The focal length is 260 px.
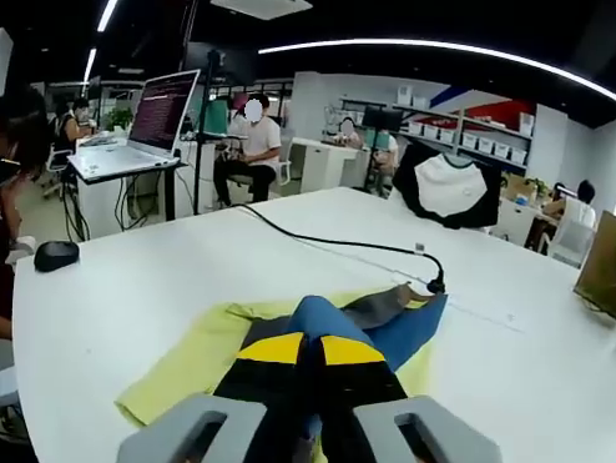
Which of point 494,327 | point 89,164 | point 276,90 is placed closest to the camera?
point 494,327

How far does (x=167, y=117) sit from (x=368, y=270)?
63.8cm

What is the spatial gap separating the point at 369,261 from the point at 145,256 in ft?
1.413

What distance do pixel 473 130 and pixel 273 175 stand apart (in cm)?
394.4

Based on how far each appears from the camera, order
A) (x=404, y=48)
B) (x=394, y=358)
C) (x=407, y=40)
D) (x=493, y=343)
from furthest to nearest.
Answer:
1. (x=404, y=48)
2. (x=407, y=40)
3. (x=493, y=343)
4. (x=394, y=358)

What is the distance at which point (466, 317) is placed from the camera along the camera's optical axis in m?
0.367

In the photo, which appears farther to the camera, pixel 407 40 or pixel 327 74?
pixel 327 74

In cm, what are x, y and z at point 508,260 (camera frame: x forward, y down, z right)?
(62.3, 9.8, 60.2)

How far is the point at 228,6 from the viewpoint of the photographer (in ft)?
7.446

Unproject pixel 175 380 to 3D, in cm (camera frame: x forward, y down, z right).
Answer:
(20.0, 14.5, -12.7)

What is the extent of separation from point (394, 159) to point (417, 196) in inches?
135.38

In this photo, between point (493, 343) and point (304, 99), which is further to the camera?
point (304, 99)

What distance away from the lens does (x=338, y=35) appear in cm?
348.4

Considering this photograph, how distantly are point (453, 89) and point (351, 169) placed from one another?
9.563 ft

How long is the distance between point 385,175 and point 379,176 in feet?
0.420

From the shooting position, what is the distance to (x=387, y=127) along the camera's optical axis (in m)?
3.480

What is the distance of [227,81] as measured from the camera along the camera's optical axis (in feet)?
5.459

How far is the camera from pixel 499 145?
3.574 m

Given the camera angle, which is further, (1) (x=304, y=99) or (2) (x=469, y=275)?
(1) (x=304, y=99)

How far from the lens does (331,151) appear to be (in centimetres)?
334.4

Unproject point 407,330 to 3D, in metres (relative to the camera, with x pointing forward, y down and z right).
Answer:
(0.318, 0.134, 0.132)

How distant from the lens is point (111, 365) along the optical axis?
0.194 meters

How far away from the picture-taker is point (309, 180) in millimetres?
3611
